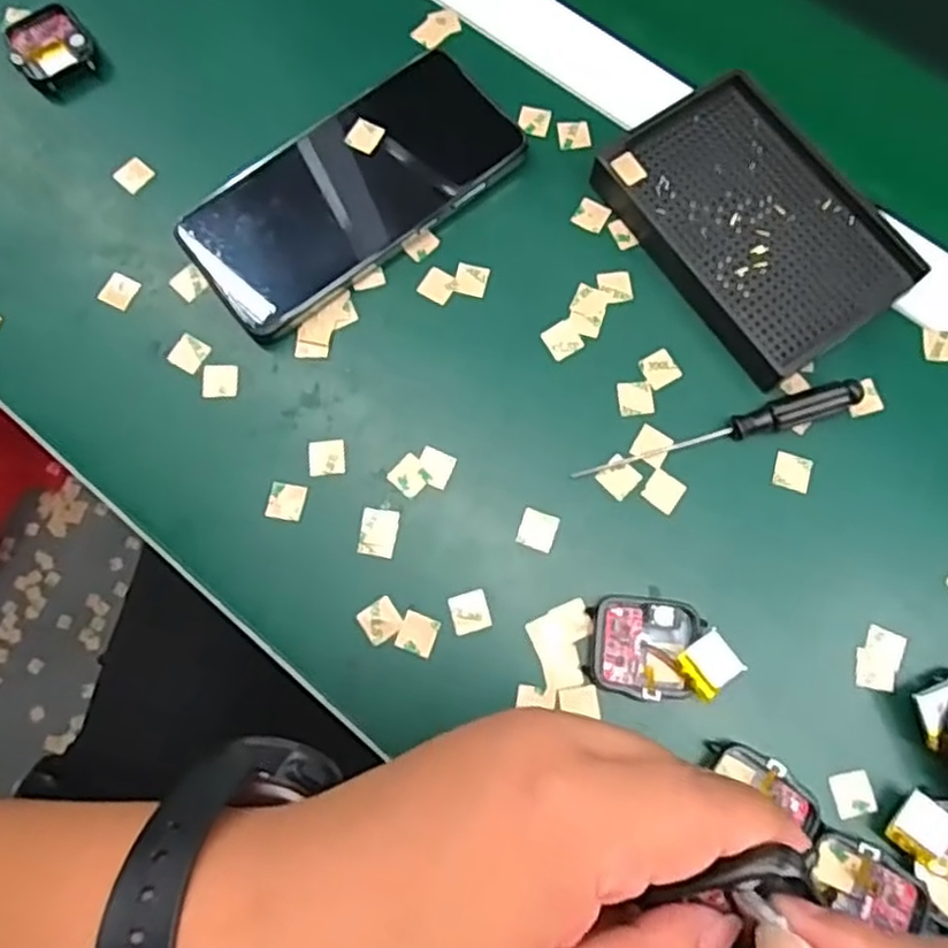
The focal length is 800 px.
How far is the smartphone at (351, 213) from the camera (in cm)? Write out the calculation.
Opposite edges: (211, 287), (484, 93)
True size parallel to the image plane ≈ 16.3 cm
Size in pixels = √((484 − 211)² + (287 − 93)²) = 335 px
Distance = focal length × true size ÷ size in pixels = 800 × 16.3 ÷ 335 = 38.9 cm
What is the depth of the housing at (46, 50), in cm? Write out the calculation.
Opposite edges: (17, 18), (57, 94)
True size parallel to the image plane ≈ 4.4 cm
Size in pixels = √((57 − 17)² + (94 − 18)²) = 86 px
Distance = focal length × true size ÷ size in pixels = 800 × 4.4 ÷ 86 = 40.9 cm
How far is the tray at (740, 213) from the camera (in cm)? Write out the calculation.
Opposite edges: (661, 111), (851, 335)
True size parallel to the image plane ≈ 14.1 cm
Size in pixels = √((851 − 661)² + (335 − 111)²) = 294 px
Distance = focal length × true size ÷ size in pixels = 800 × 14.1 ÷ 294 = 38.4 cm
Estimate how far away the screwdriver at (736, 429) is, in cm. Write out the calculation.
Opposite edges: (574, 475), (866, 390)
True size parallel to the image plane ≈ 13.5 cm
Size in pixels = √((866 − 574)² + (475 − 390)²) = 304 px
Distance = focal length × true size ÷ size in pixels = 800 × 13.5 ÷ 304 = 35.5 cm
